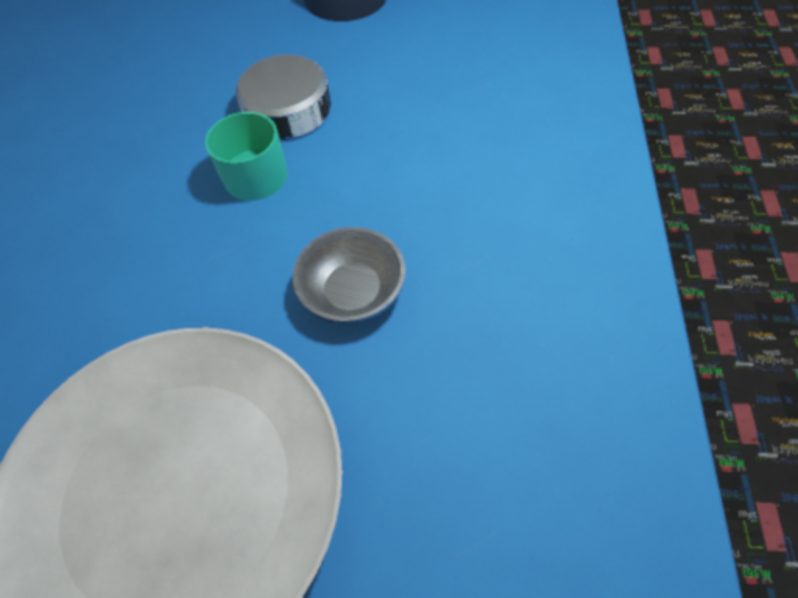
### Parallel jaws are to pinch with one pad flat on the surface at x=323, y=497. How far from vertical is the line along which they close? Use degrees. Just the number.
29

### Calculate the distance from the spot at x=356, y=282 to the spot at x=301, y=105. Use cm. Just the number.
18.1

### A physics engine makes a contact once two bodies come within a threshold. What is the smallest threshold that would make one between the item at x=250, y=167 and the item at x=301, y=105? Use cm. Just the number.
1.5

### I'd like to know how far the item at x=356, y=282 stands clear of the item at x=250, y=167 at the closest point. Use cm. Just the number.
8.1

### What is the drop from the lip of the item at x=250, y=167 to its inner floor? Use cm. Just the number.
4.1

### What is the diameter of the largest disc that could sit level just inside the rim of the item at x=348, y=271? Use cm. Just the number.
7.8

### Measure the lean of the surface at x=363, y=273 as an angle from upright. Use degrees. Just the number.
89

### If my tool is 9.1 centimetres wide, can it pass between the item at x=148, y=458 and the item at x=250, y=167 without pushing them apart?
yes

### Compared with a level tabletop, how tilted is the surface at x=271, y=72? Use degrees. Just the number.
0

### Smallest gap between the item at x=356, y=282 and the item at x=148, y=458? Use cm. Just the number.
3.6

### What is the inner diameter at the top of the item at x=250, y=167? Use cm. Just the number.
5.6

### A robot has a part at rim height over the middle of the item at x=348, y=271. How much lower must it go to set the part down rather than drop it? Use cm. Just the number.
2.0

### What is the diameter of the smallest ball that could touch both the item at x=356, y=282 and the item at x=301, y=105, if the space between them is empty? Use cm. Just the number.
13.3

